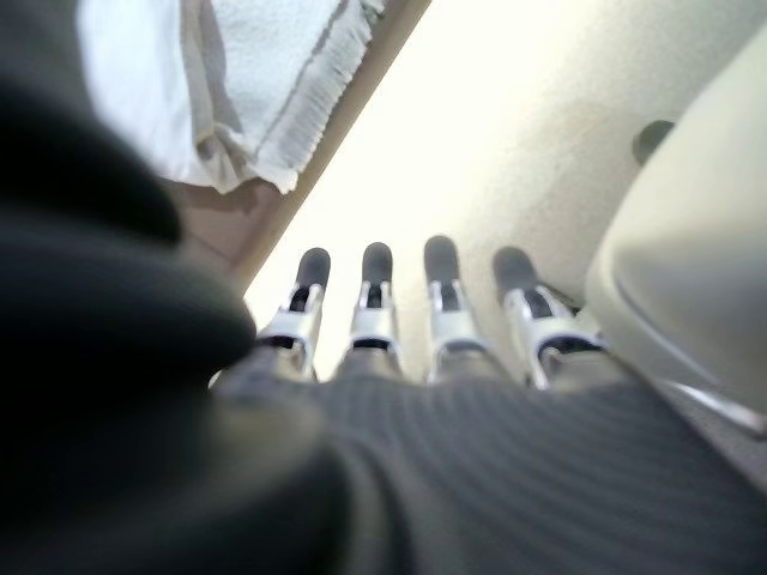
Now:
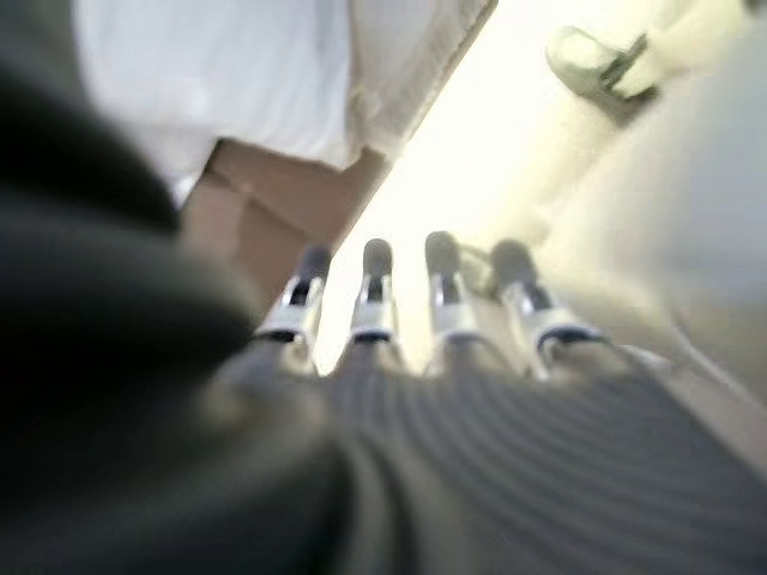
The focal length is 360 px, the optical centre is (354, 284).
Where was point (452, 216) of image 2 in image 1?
[382, 239]
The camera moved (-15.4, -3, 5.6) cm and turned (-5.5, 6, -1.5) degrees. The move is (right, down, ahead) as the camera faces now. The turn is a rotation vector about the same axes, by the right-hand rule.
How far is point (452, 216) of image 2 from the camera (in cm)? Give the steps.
Same point in image 1: (382, 239)
Lens distortion: small
With the camera's turn undone = (382, 239) rotated by (5.5, -6, 1.5) degrees = (346, 204)
Disparity in x = 346 - 452 = -106 px
Pixels from centre = 346 - 354 = -8 px
Depth = (focal length * move right - pixels from centre * move ahead) / disparity = (360 * (-15.4) - (-8) * 5.6) / (-106) = (-5544 - (-44.8)) / (-106) = -5499.2 / (-106) = 51.9 cm
